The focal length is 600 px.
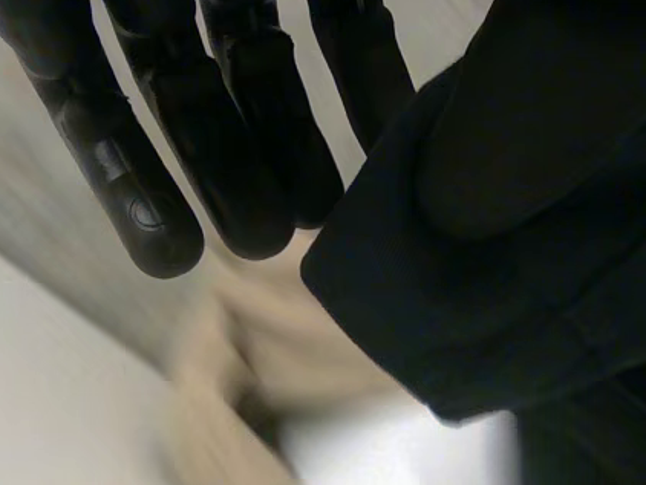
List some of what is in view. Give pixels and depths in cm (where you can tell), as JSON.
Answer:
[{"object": "beige cloth", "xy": [244, 397], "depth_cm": 48.8}, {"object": "dark cloth", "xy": [628, 228]}]

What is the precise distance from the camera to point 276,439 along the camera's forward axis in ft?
1.72

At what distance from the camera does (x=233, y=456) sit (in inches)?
17.77

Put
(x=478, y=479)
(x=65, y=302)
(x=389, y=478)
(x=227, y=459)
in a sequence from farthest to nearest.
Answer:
(x=65, y=302)
(x=227, y=459)
(x=389, y=478)
(x=478, y=479)

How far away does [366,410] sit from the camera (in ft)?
1.55

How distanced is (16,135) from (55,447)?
13.86 inches

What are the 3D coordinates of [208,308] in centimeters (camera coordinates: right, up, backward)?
(-9.5, -5.5, -50.2)

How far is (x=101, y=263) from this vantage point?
70.4 cm

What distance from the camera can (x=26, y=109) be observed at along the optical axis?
0.66 meters

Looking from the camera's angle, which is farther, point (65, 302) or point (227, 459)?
point (65, 302)

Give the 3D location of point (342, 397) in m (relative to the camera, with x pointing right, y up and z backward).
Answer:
(0.014, -0.117, -0.450)

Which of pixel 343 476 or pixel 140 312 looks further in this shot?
pixel 140 312

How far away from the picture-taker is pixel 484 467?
1.097 feet

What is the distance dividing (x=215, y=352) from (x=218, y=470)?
0.320 feet

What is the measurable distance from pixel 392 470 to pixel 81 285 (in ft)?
1.53

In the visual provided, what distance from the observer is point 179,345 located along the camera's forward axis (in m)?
0.74

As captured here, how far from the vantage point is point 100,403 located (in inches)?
23.19

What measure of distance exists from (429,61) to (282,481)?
1.613 feet
